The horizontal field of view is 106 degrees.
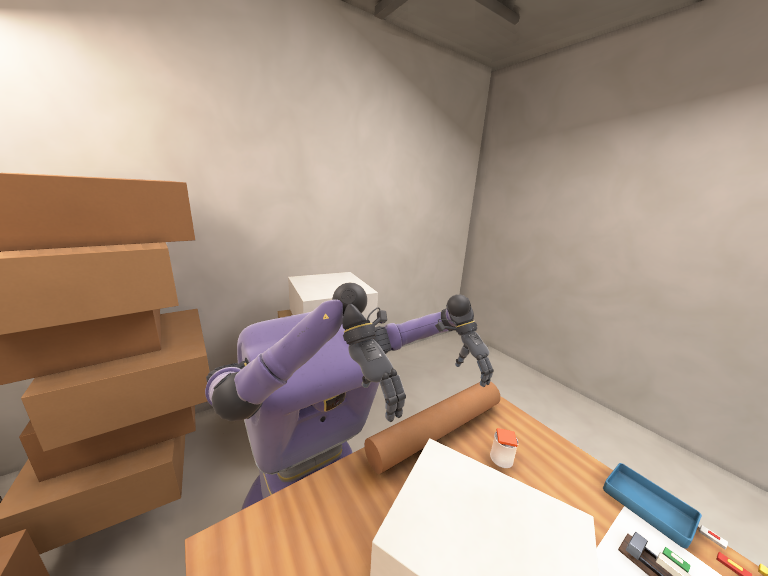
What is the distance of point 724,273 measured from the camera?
1.681 m

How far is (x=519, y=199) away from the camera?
2621mm

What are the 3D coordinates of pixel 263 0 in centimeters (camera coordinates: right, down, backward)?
(-65.3, -155.7, -156.6)

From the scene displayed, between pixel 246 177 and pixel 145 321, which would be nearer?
pixel 145 321

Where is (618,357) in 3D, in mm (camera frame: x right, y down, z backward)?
(1758, 521, -2168)

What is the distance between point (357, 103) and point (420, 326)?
5.644 feet

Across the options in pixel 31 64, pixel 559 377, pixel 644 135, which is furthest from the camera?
pixel 559 377

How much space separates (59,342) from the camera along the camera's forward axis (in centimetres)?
100.2

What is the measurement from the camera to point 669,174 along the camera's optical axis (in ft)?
5.938

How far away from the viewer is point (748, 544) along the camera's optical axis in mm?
1399

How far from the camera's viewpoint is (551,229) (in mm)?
2431

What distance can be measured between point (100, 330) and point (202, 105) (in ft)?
4.059

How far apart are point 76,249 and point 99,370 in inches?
17.36

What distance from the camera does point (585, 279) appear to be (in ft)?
7.464

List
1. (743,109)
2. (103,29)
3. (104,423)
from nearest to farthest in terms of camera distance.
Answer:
1. (104,423)
2. (103,29)
3. (743,109)

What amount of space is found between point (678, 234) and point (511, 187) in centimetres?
123.6

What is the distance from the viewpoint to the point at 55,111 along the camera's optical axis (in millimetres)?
1275

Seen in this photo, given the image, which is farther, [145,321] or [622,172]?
[622,172]

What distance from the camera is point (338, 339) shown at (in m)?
0.983

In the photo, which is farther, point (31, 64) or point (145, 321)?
point (31, 64)

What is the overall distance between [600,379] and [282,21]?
3263 mm

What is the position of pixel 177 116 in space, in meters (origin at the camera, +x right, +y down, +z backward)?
(-1.075, -0.893, -1.506)

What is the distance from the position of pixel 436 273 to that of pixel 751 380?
7.066 ft
